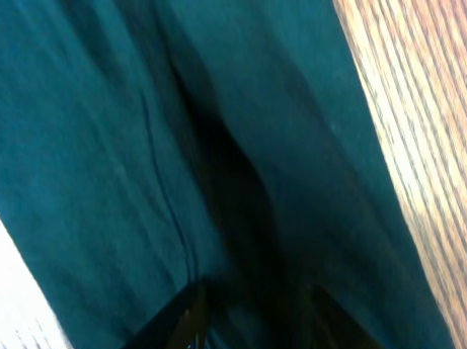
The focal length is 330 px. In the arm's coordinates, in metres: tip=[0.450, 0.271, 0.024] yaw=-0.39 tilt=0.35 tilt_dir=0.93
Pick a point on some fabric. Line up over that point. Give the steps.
Fabric: pixel (159, 121)
Where the gripper would land: (246, 275)
Error right in the image ≈ -0.029 m
Error up in the image ≈ 0.053 m
Image right, in the arm's axes = (cos(yaw), sin(yaw)) = (cos(-0.39), sin(-0.39)) = (0.925, -0.380)
Image up, in the arm's axes = (-sin(yaw), cos(yaw)) = (0.380, 0.925)
Move = error right · image right + error up · image up = -0.029 · (0.925, -0.380) + 0.053 · (0.380, 0.925) = (-0.007, 0.060) m
New position = tip + move = (0.450, 0.271) + (-0.007, 0.060) = (0.443, 0.331) m
Distance to move = √((-0.007)² + 0.060²) = 0.060 m
Lined up before the move (within 0.02 m)? 0.060 ≥ 0.02, so no
